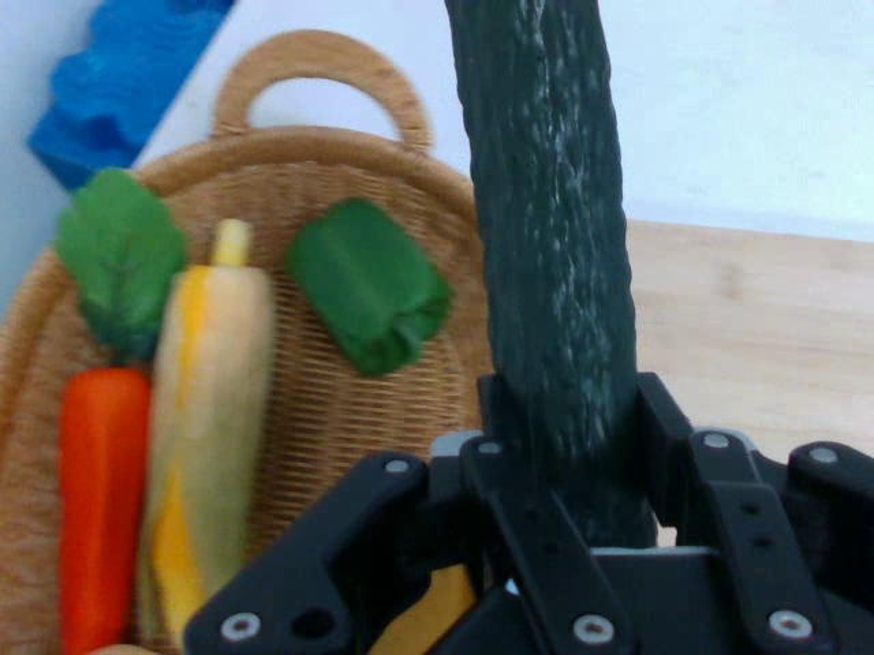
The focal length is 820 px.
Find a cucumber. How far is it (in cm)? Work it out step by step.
Pixel: (553, 246)
Opposite edges: (484, 281), (628, 263)
Apparent span = √((628 − 484)² + (281 − 263)²) = 145 px
Actual span ≈ 3.1 cm
Depth = focal length × actual span ÷ apparent span = 820 × 3.1 ÷ 145 = 17.5 cm
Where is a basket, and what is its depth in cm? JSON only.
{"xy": [437, 217], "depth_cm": 43.6}
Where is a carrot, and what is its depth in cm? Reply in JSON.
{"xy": [99, 506], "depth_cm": 39.1}
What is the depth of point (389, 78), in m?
0.386
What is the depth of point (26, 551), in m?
0.402
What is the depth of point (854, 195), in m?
0.503
